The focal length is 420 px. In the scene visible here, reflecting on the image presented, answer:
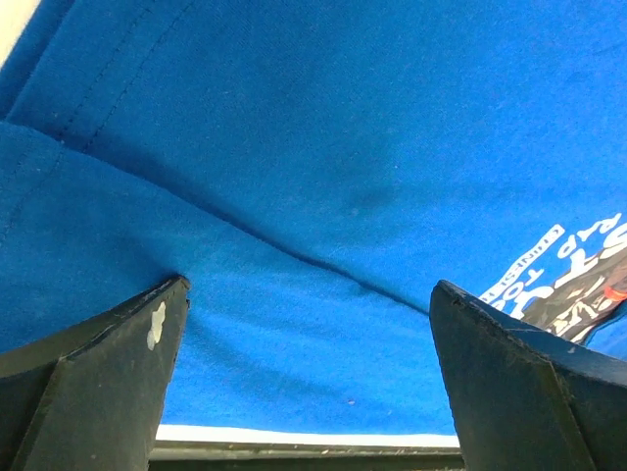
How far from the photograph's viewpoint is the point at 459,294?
0.125 metres

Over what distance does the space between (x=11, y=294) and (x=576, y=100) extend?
0.215 meters

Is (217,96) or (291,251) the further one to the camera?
(291,251)

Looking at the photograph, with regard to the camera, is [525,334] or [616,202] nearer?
[525,334]

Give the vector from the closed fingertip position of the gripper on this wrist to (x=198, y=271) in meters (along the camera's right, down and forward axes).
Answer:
(-0.037, -0.007, -0.002)

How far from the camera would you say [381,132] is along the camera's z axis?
143mm

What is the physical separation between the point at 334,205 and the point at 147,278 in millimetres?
70

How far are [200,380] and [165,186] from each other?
10.1 cm

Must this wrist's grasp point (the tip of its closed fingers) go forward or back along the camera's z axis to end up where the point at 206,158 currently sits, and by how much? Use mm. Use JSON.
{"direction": "back", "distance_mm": 24}

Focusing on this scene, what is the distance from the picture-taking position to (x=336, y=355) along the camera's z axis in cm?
21.5

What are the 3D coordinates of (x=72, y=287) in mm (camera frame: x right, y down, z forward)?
(-78, 17, 134)

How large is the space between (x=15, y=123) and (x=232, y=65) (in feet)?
0.181

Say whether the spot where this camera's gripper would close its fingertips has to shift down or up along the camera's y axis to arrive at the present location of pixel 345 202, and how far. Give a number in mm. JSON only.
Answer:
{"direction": "up", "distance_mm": 31}

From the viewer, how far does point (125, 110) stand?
10.8 centimetres

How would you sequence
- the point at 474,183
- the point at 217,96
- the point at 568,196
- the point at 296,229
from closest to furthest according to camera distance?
the point at 217,96
the point at 296,229
the point at 474,183
the point at 568,196

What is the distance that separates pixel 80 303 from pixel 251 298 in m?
0.060

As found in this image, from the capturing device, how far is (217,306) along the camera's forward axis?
161 millimetres

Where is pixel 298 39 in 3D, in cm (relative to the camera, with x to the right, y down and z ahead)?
(-0.4, -5.3, 11.4)

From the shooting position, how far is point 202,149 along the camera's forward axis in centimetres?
12.2

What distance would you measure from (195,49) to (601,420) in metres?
0.112

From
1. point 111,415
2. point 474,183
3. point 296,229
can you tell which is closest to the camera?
point 111,415

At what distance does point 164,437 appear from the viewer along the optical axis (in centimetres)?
20.7

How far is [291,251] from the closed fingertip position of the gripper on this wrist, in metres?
0.019

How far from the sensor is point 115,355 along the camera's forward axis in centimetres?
9.6

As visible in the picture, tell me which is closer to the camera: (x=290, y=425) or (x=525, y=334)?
(x=525, y=334)

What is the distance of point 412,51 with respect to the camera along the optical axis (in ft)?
0.423

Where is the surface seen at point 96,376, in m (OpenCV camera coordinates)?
(-0.046, 0.030, 0.088)
